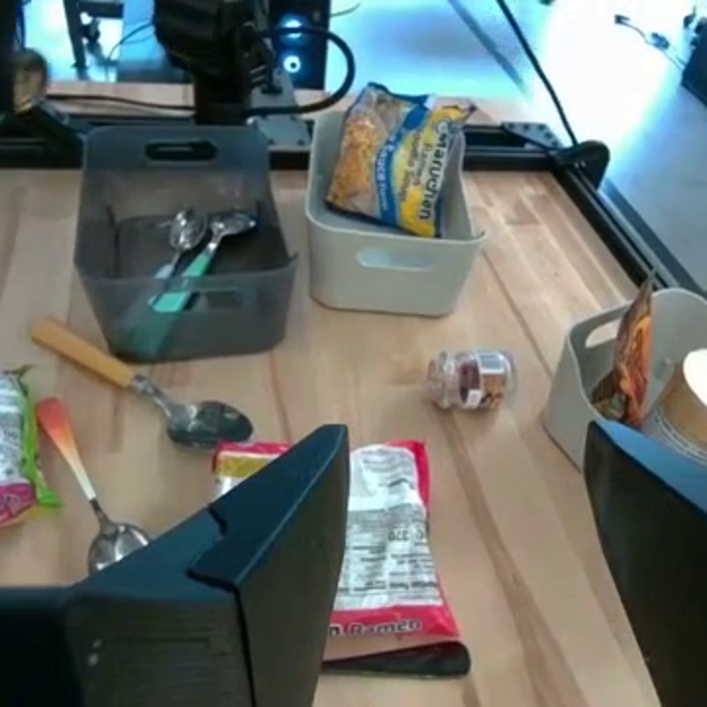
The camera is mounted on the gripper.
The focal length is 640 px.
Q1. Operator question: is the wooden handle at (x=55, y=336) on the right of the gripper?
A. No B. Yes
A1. A. No

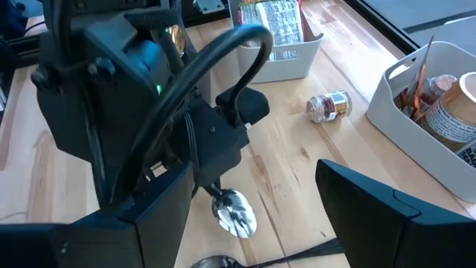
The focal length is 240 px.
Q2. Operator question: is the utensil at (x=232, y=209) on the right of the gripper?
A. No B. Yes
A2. A. No

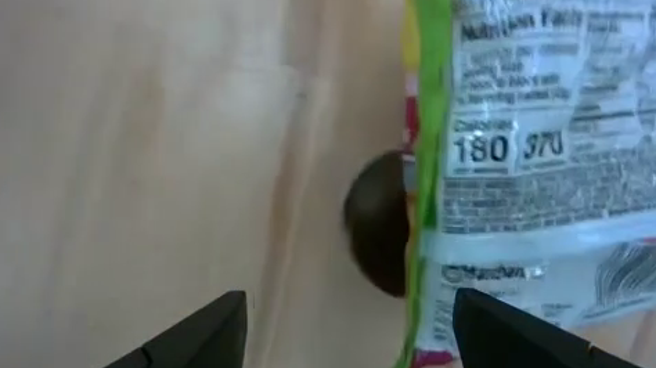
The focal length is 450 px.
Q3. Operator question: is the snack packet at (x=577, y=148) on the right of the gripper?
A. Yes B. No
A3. A. Yes

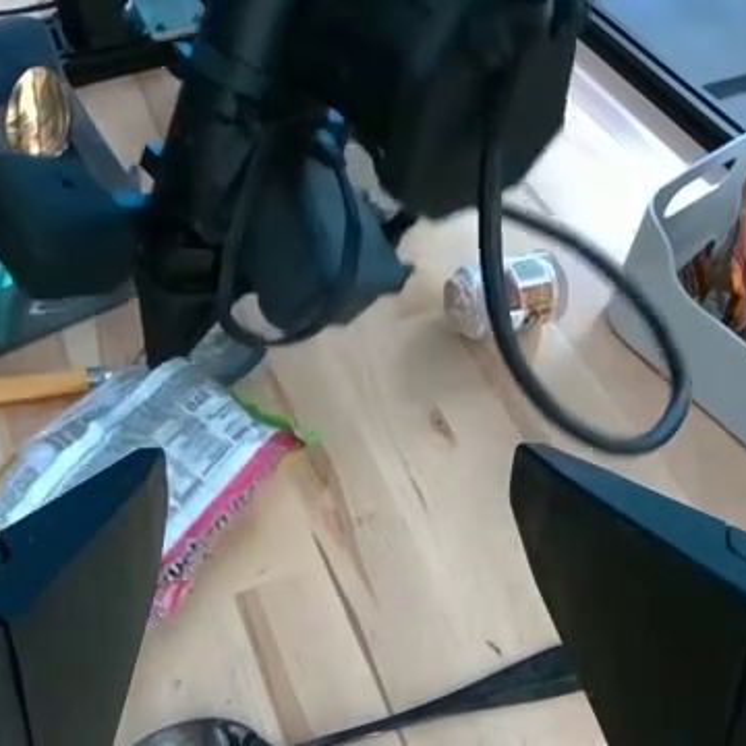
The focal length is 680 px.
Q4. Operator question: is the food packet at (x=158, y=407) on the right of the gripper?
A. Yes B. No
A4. B. No

